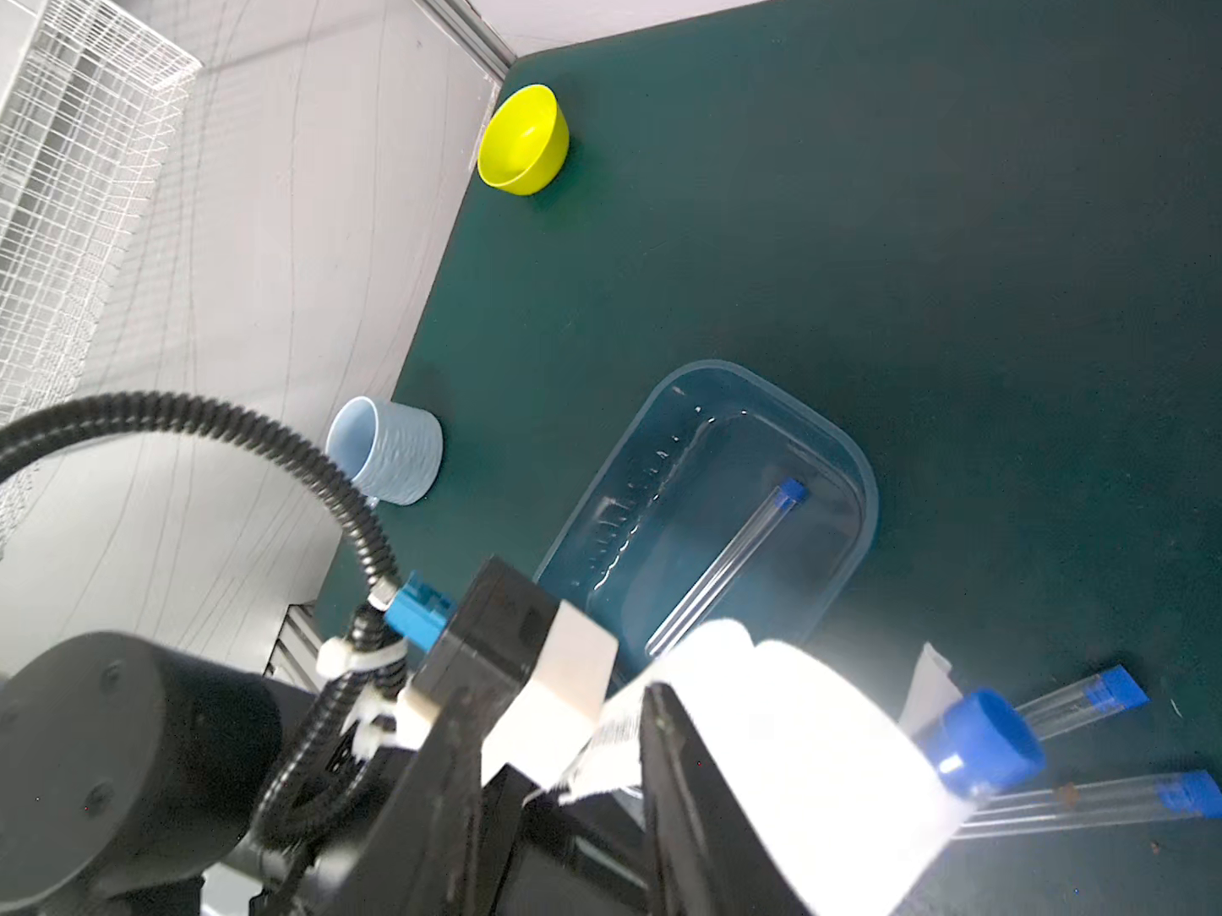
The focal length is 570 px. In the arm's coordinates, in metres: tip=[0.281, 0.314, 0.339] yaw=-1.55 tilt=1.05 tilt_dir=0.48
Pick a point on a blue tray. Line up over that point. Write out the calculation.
Blue tray: at (720, 435)
Where the gripper would land: (893, 692)
Gap right in the image ≈ -0.080 m
Gap up in the image ≈ 0.164 m
Image right, in the arm's axes = (cos(yaw), sin(yaw)) = (cos(-1.55), sin(-1.55)) = (0.021, -1.000)
Image up, in the arm's axes = (-sin(yaw), cos(yaw)) = (1.000, 0.021)
Move = gap right × image right + gap up × image up = -0.080 × (0.021, -1.000) + 0.164 × (1.000, 0.021) = (0.162, 0.083) m
Target = tip + move = (0.281, 0.314) + (0.162, 0.083) = (0.443, 0.397) m
Length of the move = √(0.162² + 0.083²) = 0.182 m
Lined up before moving (within 0.02 m)? 0.182 ≥ 0.02, so no
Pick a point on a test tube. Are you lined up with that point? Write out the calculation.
Test tube: at (788, 495)
Where the gripper would land: (893, 692)
Gap right in the image ≈ -0.037 m
Gap up in the image ≈ 0.112 m
Image right, in the arm's axes = (cos(yaw), sin(yaw)) = (cos(-1.55), sin(-1.55)) = (0.021, -1.000)
Image up, in the arm's axes = (-sin(yaw), cos(yaw)) = (1.000, 0.021)
Move = gap right × image right + gap up × image up = -0.037 × (0.021, -1.000) + 0.112 × (1.000, 0.021) = (0.111, 0.039) m
Target = tip + move = (0.281, 0.314) + (0.111, 0.039) = (0.392, 0.353) m
Length of the move = √(0.111² + 0.039²) = 0.118 m
Lined up (within 0.02 m)? 0.118 ≥ 0.02, so no
